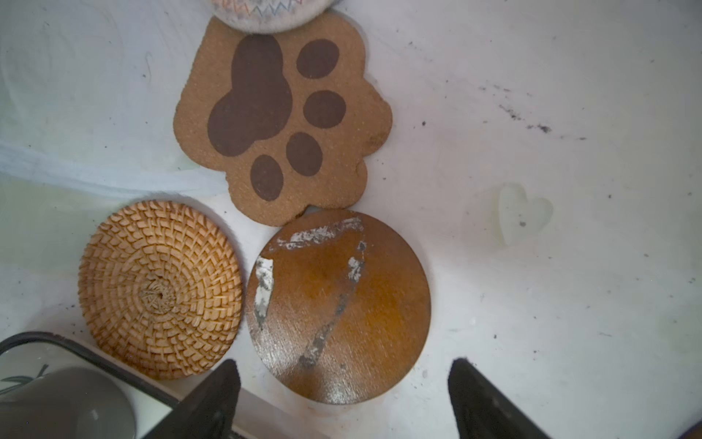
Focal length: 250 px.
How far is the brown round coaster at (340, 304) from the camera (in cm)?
14.0
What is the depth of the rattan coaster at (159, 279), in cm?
15.0
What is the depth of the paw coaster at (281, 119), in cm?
14.6
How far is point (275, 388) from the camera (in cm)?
16.0
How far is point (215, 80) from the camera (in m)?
0.142
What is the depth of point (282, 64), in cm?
14.0
